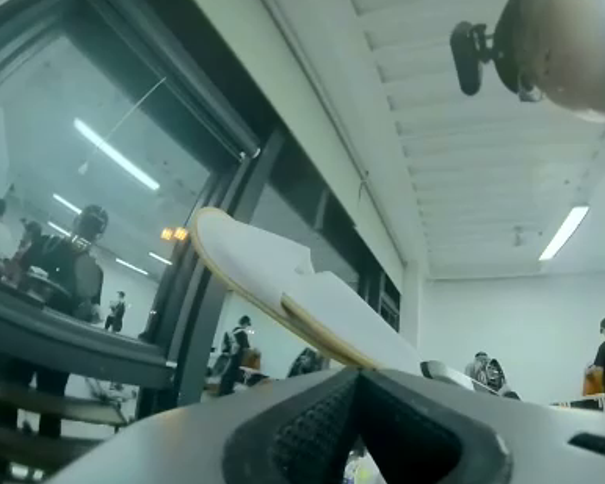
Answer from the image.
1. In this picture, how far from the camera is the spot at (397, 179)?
189.8 cm.
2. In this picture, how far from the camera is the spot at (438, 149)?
172.0 cm.
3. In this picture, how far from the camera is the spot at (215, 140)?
80.0 cm.
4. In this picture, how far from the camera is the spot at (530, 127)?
120.1 cm.
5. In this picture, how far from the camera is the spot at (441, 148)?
169.7 cm.
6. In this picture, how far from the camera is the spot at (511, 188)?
173.2 cm.
